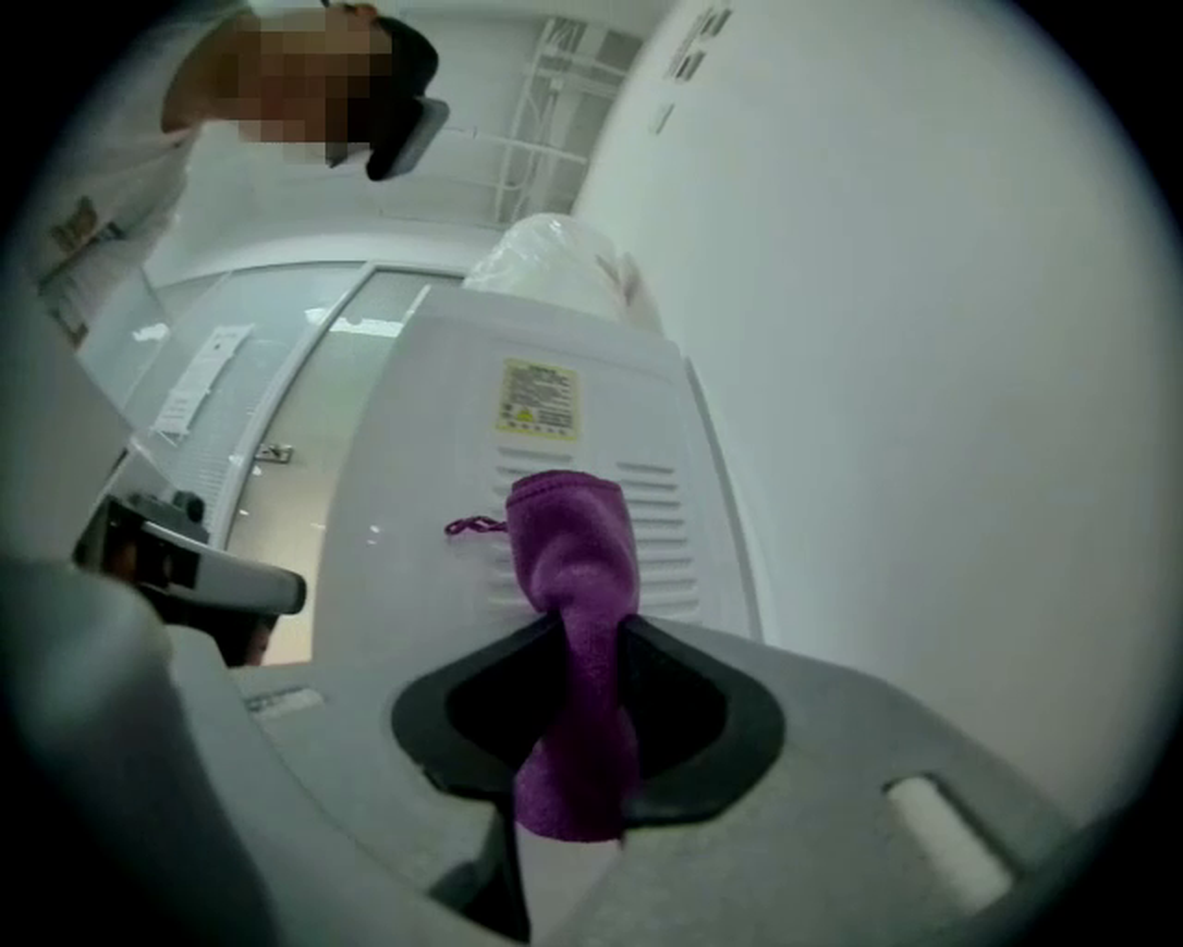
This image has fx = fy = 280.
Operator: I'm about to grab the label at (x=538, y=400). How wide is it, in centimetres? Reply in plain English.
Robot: The real width of the label at (x=538, y=400) is roughly 5.8 cm.
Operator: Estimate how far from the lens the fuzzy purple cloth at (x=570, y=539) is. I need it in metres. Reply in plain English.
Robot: The fuzzy purple cloth at (x=570, y=539) is at a depth of 0.105 m.
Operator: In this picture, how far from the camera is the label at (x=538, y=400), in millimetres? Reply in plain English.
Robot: The label at (x=538, y=400) appears at a camera distance of 192 mm.
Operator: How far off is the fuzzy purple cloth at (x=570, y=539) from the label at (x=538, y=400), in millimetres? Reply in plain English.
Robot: The distance from the label at (x=538, y=400) to the fuzzy purple cloth at (x=570, y=539) is 121 mm.
